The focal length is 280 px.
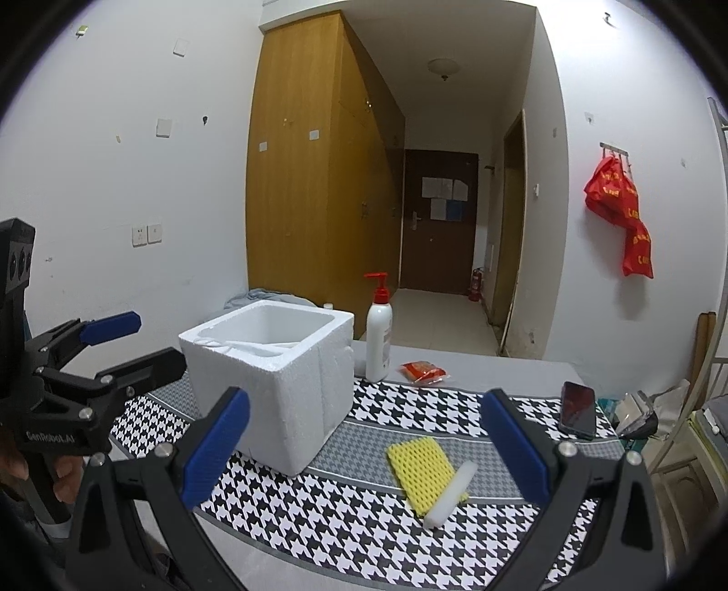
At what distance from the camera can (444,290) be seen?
3.91 m

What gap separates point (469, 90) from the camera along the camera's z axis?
2.14 metres

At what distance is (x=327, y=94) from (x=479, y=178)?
108.72 inches

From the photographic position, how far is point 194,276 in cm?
130.2

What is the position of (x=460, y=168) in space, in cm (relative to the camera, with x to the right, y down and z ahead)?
(131.3, -193.6, 331.4)

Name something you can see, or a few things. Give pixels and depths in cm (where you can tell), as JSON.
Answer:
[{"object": "yellow foam net sleeve", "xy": [425, 468]}, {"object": "red packet", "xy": [423, 370], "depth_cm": 50.7}, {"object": "white foam stick", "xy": [449, 492], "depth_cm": 25.1}, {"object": "black phone", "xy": [578, 408], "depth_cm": 37.0}, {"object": "pump bottle", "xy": [379, 336], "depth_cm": 47.9}]

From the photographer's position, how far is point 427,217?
367.0 cm

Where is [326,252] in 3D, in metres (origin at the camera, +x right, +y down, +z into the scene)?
(-0.215, -0.328, 1.559)

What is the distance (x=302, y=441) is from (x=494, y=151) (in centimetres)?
367.7

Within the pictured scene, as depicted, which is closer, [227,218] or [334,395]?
[334,395]

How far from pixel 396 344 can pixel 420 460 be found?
6.807ft

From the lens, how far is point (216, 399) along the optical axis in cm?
29.4

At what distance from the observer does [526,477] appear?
0.07 meters

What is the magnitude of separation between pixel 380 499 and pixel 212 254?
5.029 ft

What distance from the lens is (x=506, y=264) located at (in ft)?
8.33

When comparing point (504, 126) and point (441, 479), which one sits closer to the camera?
point (441, 479)

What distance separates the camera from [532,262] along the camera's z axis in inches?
62.88

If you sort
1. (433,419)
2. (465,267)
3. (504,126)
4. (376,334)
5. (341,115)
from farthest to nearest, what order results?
(465,267)
(504,126)
(341,115)
(376,334)
(433,419)
